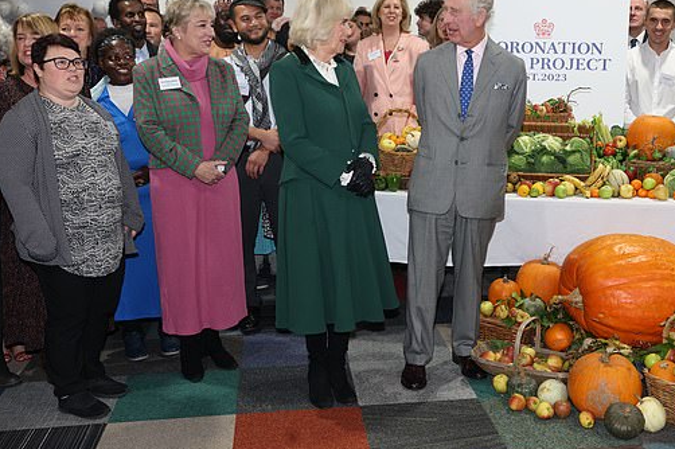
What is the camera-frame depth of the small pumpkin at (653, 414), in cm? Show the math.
Opposite edges: (652, 396), (652, 433)
Real span across the view ~ 14.1 cm
Span in the image = 433 - 396 = 37 px
Focal length ~ 750 px
Depth = focal length * real span / span in the image = 750 * 14.1 / 37 = 285.8 cm
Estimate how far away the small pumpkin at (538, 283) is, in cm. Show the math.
Opposite edges: (515, 280), (559, 280)
Real span across the view ~ 21.3 cm
Span in the image = 559 - 515 = 44 px
Depth = focal length * real span / span in the image = 750 * 21.3 / 44 = 363.1 cm
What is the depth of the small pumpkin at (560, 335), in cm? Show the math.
Opposite edges: (543, 337), (574, 337)
Real span across the view ~ 13.7 cm
Span in the image = 574 - 543 = 31 px
Depth = focal length * real span / span in the image = 750 * 13.7 / 31 = 331.5 cm
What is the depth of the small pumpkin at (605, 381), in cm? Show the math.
Opposite edges: (566, 386), (643, 386)
Real span across the view ~ 30.2 cm
Span in the image = 643 - 566 = 77 px
Depth = focal length * real span / span in the image = 750 * 30.2 / 77 = 294.2 cm
